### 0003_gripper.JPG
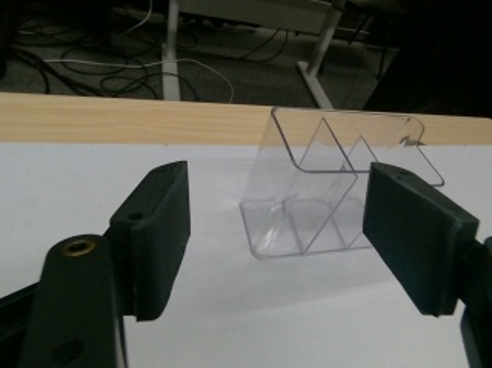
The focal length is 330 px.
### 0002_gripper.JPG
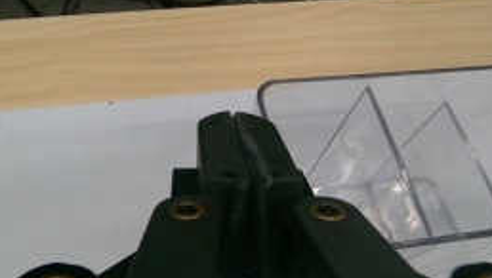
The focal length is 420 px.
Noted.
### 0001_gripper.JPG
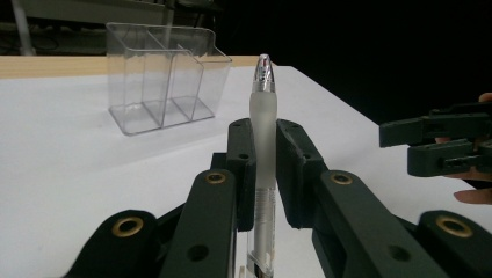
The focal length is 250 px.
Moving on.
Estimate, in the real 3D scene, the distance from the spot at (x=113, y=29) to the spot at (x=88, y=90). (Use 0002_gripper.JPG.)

0.06 meters

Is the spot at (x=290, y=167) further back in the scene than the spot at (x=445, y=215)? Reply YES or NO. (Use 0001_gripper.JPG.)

YES

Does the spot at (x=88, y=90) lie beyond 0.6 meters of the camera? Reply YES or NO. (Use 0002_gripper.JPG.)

NO

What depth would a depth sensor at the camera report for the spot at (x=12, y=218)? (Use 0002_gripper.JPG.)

0.20 meters, roughly.

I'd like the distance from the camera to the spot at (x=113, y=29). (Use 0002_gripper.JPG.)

Around 0.31 meters.

